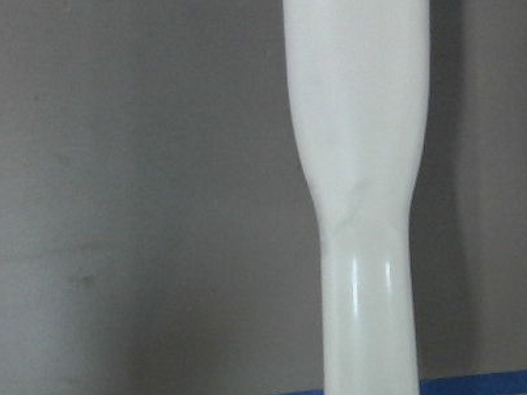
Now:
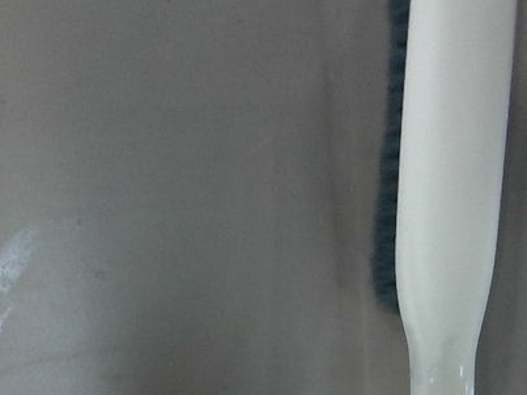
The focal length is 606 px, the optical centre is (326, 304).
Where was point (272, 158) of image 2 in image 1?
[261, 12]
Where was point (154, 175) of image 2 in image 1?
[121, 36]
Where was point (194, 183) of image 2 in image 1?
[168, 45]
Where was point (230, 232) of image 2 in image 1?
[213, 104]
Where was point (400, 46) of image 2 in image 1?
out of view
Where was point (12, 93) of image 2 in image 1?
out of view
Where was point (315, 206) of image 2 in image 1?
hidden
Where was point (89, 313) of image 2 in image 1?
[52, 205]
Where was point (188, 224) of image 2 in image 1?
[163, 95]
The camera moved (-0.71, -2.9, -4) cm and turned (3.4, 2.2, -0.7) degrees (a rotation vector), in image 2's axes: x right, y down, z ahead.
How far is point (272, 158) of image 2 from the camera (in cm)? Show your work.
Same point in image 1: (261, 12)
Lens distortion: small
Without the rotation = (261, 12) rotated by (-3.4, -2.2, 0.7) degrees = (243, 53)
Shift in y = 53 − 158 = -105 px
Pixels from centre = 53 − 304 = -251 px
Depth = (focal length × move down − pixels from centre × move ahead) / shift = (606 × (-2.9) − (-251) × (-4)) / (-105) = (-1757.4 − 1004) / (-105) = -2761.4 / (-105) = 26.3 cm
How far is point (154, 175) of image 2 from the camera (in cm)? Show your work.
Same point in image 1: (121, 36)
Lens distortion: small
Without the rotation = (121, 36) rotated by (-3.4, -2.2, 0.7) degrees = (103, 72)
Shift in y = 72 − 175 = -103 px
Pixels from centre = 72 − 304 = -232 px
Depth = (focal length × move down − pixels from centre × move ahead) / shift = (606 × (-2.9) − (-232) × (-4)) / (-103) = (-1757.4 − 928) / (-103) = -2685.4 / (-103) = 26.1 cm
